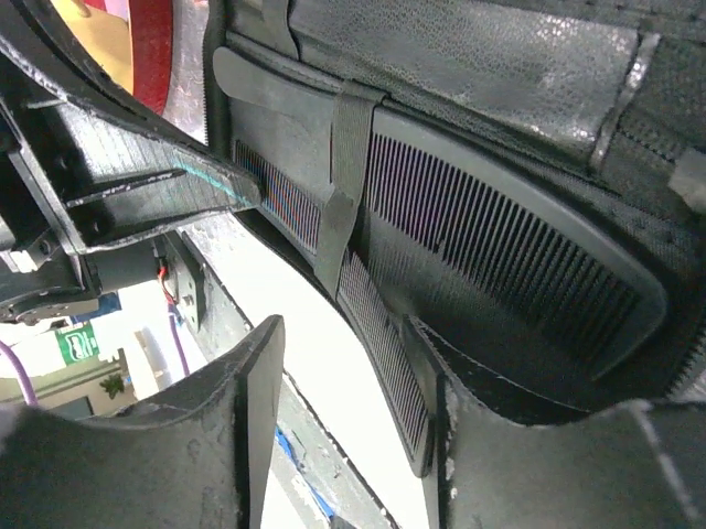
Let me check the distance from the spot at pixel x=590, y=110 to the spot at pixel x=408, y=213. In inches, please.

approximately 2.3 in

Let me check the distance from the spot at pixel x=270, y=509 to the spot at pixel x=429, y=442. In inches, please.

approximately 12.7 in

Let me check the distance from the spot at pixel x=536, y=299 to the spot at pixel x=248, y=54. In inches, please.

approximately 6.1 in

